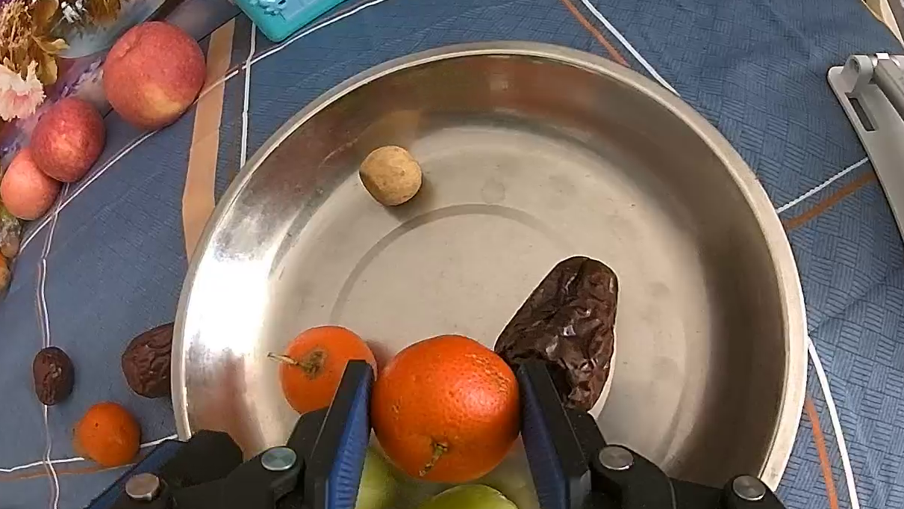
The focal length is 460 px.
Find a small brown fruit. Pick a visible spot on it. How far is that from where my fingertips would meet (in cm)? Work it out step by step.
Where the fingertips would meet: pixel (444, 380), depth ≈ 12.9 cm
Small brown fruit: pixel (390, 175), depth ≈ 18.0 cm
Forward = object depth - fingertip depth = 18.0 - 12.9 = 5.1 cm
Right of the fingertips ≈ -2.1 cm
Down from the fingertips ≈ -6.8 cm
Straight-line distance = sqrt(forward^2 + right^2 + down^2) = sqrt(5.1^2 + (-2.1)^2 + (-6.8)^2) = 8.8 cm
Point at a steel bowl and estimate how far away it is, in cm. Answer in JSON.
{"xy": [548, 154], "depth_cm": 17.9}
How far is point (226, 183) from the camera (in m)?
0.224
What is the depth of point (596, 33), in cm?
19.8
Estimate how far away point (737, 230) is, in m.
0.126
